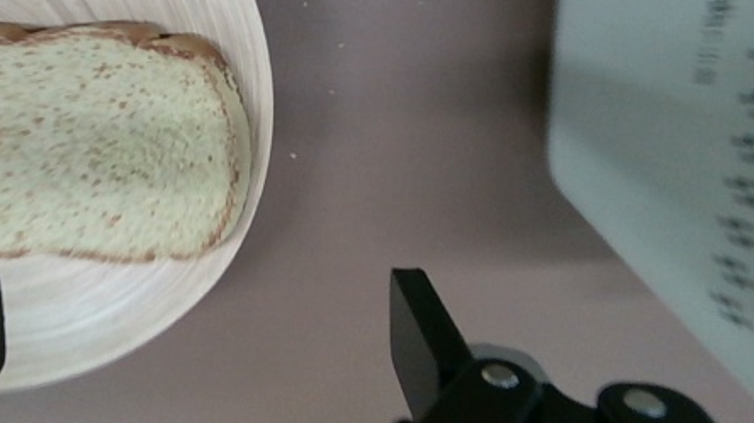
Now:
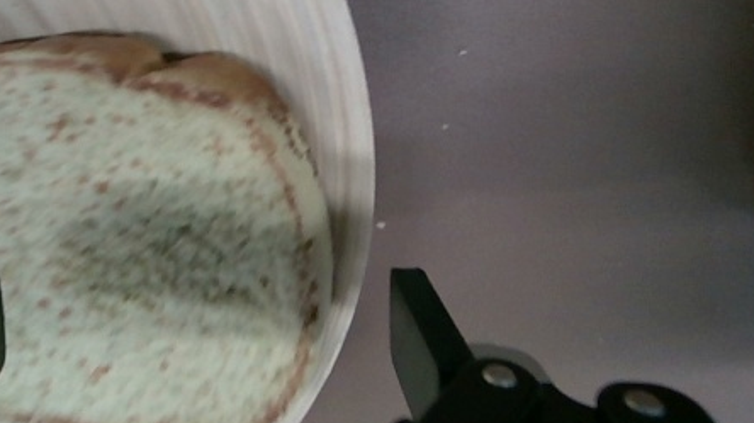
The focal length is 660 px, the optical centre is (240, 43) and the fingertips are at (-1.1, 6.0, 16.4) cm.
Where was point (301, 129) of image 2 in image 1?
[234, 76]
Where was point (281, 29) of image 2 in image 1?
[224, 21]
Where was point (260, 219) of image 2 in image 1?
[208, 122]
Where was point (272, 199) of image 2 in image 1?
[214, 110]
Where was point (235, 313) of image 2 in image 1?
[193, 178]
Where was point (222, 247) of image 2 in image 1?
[187, 139]
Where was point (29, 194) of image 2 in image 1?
[81, 109]
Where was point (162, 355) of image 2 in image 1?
[151, 207]
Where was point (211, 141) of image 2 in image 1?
[183, 78]
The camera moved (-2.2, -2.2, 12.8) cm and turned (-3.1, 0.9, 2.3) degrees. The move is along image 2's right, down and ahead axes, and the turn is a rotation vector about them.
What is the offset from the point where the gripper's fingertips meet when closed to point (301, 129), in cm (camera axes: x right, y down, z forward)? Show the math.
In image 1: (234, 76)
Lens distortion: small
Without the rotation = (234, 76) rotated by (3.1, -0.9, -2.3) degrees = (224, 41)
Shift in y = 41 - 129 = -88 px
Pixels from centre = 41 - 43 = -2 px
Depth = (focal length * move down - pixels from centre * move ahead) / shift = (660 * (-2.2) - (-2) * 12.8) / (-88) = (-1452 - (-25.6)) / (-88) = -1426.4 / (-88) = 16.2 cm
Right of the camera = (x - centre x) * depth / focal length = (301 - 240) * 16.2 / 660 = 1.5 cm
Down from the camera = (y - centre y) * depth / focal length = (129 - 43) * 16.2 / 660 = 2.1 cm
From the fingertips = (right, down, depth) - fingertips = (1.5, 2.1, 16.2) - (-1.1, 6.0, 16.4) = (2.6, -3.9, -0.2) cm
Would closing now pinch that exact spot? no
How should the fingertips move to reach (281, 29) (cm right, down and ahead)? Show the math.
In image 1: (224, 21)
Lens distortion: small
Without the rotation = (224, 21) rotated by (3.1, -0.9, -2.3) degrees = (212, -14)
Shift in x = 212 - 281 = -69 px
Pixels from centre = 212 - 240 = -28 px
Depth = (focal length * move right - pixels from centre * move ahead) / shift = (660 * (-2.2) - (-28) * 12.8) / (-69) = (-1452 - (-358.4)) / (-69) = -1093.6 / (-69) = 15.8 cm
Right of the camera = (x - centre x) * depth / focal length = (281 - 240) * 15.8 / 660 = 1.0 cm
Down from the camera = (y - centre y) * depth / focal length = (29 - 43) * 15.8 / 660 = -0.3 cm
From the fingertips = (right, down, depth) - fingertips = (1.0, -0.3, 15.8) - (-1.1, 6.0, 16.4) = (2.1, -6.3, -0.6) cm
Would closing now pinch that exact spot? no
